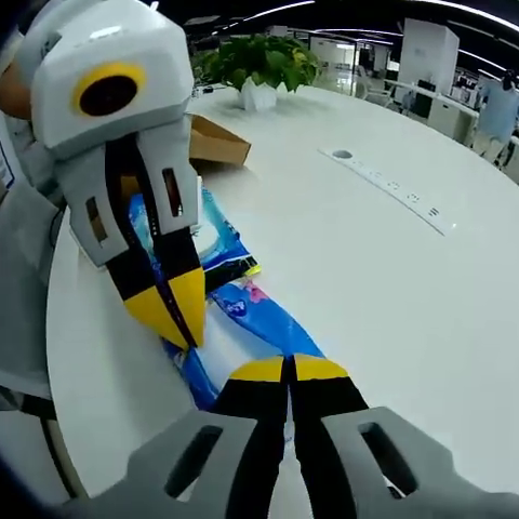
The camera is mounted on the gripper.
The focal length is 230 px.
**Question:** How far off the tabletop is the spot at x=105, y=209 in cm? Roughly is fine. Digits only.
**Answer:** 14

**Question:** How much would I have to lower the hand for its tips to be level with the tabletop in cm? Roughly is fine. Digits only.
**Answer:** 6

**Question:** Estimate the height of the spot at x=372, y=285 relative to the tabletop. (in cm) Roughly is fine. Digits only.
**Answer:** 0

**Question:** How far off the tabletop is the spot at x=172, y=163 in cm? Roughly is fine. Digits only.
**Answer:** 15

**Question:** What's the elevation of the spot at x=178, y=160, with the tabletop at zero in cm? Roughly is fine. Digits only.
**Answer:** 15

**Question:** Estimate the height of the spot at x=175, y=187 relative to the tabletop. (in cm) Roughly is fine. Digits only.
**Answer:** 14

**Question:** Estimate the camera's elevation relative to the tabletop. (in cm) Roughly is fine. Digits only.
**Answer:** 20

